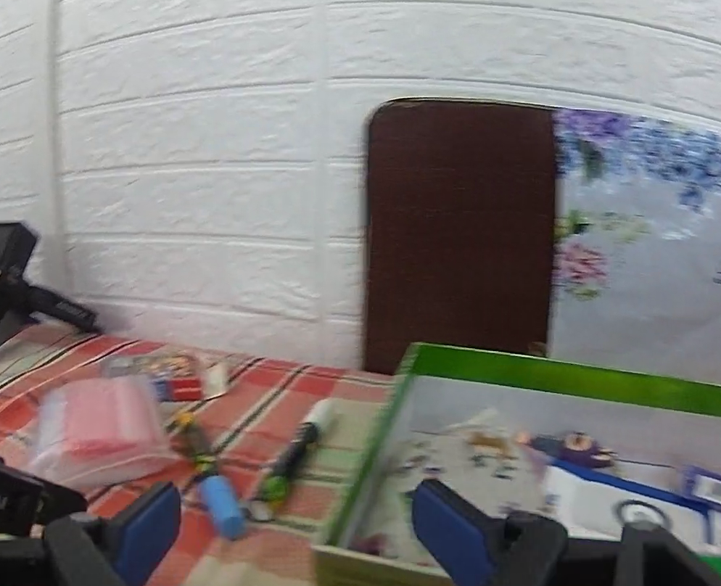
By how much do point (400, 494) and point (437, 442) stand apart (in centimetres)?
4.4

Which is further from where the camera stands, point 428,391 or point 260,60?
point 260,60

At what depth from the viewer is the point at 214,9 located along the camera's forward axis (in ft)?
1.597

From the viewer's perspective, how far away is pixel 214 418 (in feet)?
1.311

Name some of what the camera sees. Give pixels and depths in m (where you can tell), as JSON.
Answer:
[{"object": "blue cap", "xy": [212, 479], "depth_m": 0.292}, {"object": "white cap", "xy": [322, 413], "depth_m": 0.394}, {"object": "printed packet", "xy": [151, 369]}]

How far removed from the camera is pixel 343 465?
0.346 meters

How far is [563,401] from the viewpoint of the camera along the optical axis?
0.346m

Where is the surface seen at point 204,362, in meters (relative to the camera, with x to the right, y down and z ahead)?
(-0.144, 0.062, 0.480)

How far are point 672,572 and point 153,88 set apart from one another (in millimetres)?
588

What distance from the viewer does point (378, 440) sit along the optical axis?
0.872ft

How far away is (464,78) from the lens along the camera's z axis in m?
0.455

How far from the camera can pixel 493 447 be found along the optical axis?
10.09 inches

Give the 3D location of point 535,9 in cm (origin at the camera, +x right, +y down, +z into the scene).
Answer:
(16.2, -26.0, 42.5)

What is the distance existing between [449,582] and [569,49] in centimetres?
44.3

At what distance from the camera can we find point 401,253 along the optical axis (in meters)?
0.487

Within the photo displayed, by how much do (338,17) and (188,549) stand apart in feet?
1.501

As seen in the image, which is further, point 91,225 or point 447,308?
point 91,225

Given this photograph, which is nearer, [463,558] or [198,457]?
[463,558]
